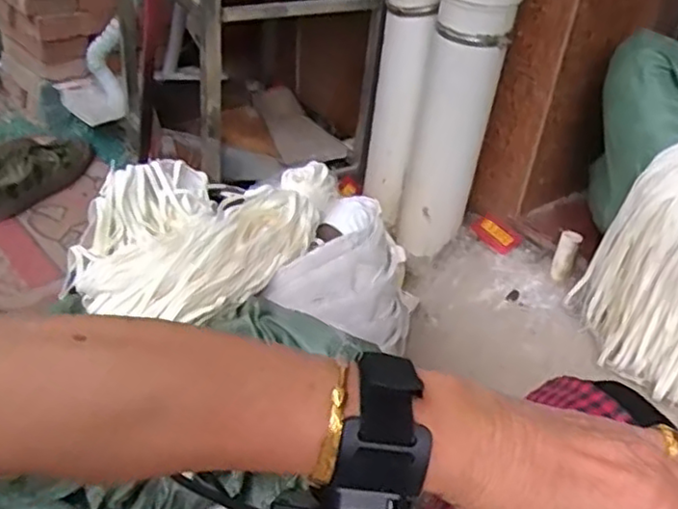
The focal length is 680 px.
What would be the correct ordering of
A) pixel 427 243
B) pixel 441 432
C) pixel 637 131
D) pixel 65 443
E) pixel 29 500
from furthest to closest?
pixel 427 243
pixel 637 131
pixel 29 500
pixel 441 432
pixel 65 443

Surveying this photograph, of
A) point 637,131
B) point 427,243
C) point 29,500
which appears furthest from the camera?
point 427,243

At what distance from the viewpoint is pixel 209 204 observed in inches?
33.32

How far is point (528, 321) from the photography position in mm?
1057

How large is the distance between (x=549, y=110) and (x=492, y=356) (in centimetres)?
39.0

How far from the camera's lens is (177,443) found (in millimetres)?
254

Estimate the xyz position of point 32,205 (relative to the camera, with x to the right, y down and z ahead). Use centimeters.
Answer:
(-57.4, -9.1, 126.9)

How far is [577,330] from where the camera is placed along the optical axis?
1021mm

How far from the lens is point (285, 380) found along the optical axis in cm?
26.7

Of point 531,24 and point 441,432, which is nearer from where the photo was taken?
point 441,432

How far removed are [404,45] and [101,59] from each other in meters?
0.664

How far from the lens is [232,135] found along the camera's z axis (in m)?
1.443

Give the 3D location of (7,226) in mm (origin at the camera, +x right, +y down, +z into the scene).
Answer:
(-603, -52, 1230)

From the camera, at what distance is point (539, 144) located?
110.1 centimetres

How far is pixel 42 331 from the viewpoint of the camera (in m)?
0.262

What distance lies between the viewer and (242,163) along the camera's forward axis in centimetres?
118.4

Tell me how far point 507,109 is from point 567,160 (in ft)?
0.529

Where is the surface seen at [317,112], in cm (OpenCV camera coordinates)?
(-5.1, -33.4, 160.7)

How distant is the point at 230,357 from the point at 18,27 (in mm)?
1498

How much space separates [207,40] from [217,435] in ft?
2.917

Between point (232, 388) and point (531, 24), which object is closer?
point (232, 388)

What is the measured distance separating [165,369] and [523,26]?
0.936 metres

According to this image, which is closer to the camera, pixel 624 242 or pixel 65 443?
pixel 65 443
